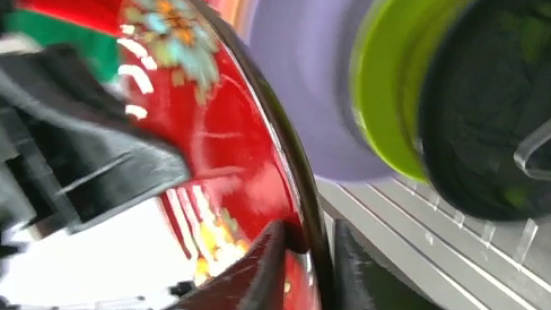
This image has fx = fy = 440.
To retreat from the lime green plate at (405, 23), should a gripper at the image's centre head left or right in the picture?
left
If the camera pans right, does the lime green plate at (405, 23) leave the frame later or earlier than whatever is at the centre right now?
later
